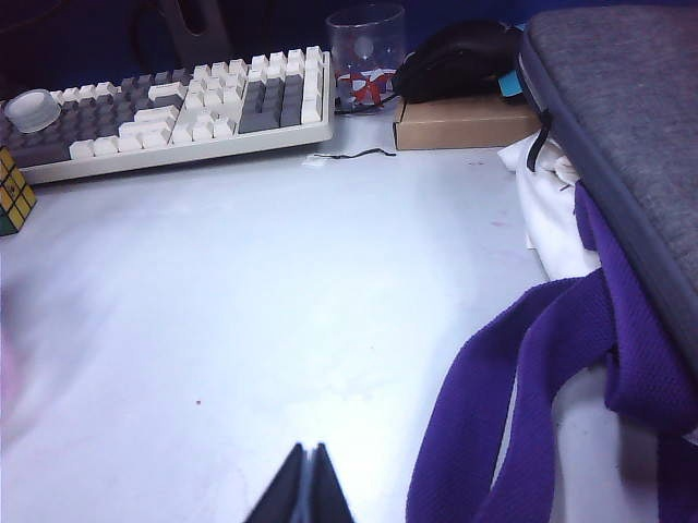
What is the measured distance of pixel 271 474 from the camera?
9.15 inches

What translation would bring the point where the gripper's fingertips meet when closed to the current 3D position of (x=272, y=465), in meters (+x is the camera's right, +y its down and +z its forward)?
(-0.030, 0.060, 0.140)

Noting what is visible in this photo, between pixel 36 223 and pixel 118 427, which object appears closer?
pixel 118 427

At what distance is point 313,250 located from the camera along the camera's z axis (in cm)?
36.2

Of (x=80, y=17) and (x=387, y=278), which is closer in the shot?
(x=387, y=278)

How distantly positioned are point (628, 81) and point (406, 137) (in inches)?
8.11

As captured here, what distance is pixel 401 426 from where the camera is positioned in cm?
24.3

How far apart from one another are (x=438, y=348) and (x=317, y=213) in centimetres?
17.0

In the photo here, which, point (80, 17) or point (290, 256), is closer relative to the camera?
point (290, 256)

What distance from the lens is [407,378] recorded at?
0.866 ft

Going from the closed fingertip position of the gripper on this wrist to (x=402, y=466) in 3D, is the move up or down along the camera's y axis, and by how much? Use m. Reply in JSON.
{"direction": "down", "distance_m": 0.057}

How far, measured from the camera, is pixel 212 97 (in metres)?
0.50

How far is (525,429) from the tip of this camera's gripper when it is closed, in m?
0.13

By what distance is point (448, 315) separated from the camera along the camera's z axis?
0.29m

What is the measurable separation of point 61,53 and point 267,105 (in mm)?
354

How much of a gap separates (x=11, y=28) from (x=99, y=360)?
0.52 meters

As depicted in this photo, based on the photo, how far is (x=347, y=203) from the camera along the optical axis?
40.7cm

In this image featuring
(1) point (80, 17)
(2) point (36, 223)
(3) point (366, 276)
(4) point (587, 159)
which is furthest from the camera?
(1) point (80, 17)

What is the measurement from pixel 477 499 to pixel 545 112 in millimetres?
218

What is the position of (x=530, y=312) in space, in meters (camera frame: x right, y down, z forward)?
(0.090, 0.027, 0.254)

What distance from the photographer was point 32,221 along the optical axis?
17.73 inches

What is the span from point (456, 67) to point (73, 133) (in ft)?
1.22

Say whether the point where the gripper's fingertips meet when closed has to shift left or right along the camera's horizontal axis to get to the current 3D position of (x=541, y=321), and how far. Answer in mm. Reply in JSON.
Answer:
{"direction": "right", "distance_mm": 95}

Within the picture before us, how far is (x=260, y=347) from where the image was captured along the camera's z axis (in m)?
0.29

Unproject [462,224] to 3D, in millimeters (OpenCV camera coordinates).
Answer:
(79, -26, 362)

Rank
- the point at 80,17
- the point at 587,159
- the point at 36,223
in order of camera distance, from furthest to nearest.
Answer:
the point at 80,17, the point at 36,223, the point at 587,159

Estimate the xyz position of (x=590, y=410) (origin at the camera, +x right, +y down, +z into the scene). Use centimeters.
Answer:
(11.1, 7.1, 23.6)
